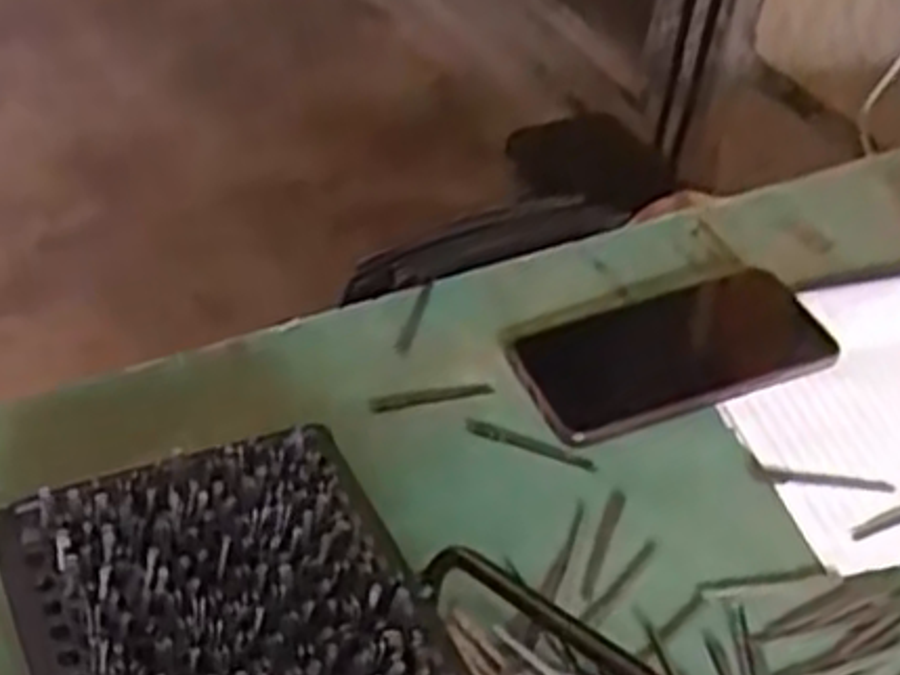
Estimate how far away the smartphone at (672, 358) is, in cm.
64.9
